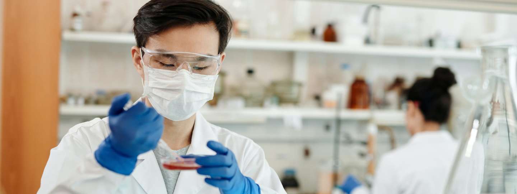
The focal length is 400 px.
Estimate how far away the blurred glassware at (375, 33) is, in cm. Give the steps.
Edge pixels: (372, 4), (369, 44)
Actual size ~ 27.9 cm
Size in the image = sqrt((372 - 369)**2 + (44 - 4)**2) = 40 px
Depth = focal length * actual size / size in the image = 400 * 27.9 / 40 = 279.0 cm
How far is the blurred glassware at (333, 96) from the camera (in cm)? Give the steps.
Edge pixels: (322, 95), (348, 95)
Actual size ~ 17.4 cm
Size in the image = 348 - 322 = 26 px
Depth = focal length * actual size / size in the image = 400 * 17.4 / 26 = 267.7 cm
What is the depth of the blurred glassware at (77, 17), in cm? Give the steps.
Edge pixels: (77, 6), (77, 31)
Actual size ~ 13.7 cm
Size in the image = 31 - 6 = 25 px
Depth = focal length * actual size / size in the image = 400 * 13.7 / 25 = 219.2 cm
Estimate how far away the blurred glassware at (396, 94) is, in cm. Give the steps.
Edge pixels: (399, 76), (390, 109)
Actual size ~ 24.2 cm
Size in the image = sqrt((399 - 390)**2 + (109 - 76)**2) = 34 px
Depth = focal length * actual size / size in the image = 400 * 24.2 / 34 = 284.7 cm
